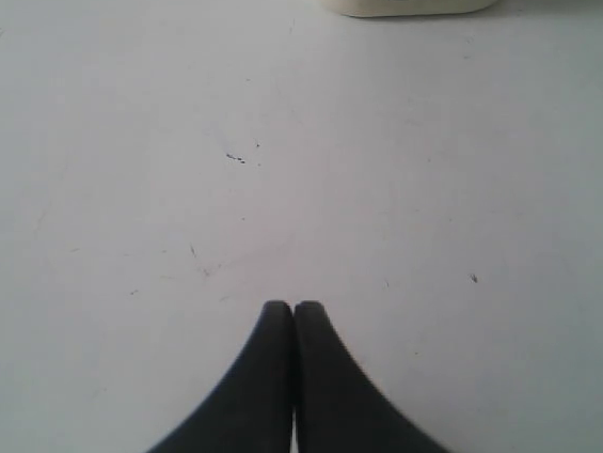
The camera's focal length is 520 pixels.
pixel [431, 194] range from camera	28.5 cm
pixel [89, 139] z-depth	32.8 cm
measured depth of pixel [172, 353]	23.1 cm
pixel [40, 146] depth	32.5 cm
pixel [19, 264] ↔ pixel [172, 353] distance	10.0 cm
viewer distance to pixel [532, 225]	27.0 cm
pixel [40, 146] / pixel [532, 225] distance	28.9 cm
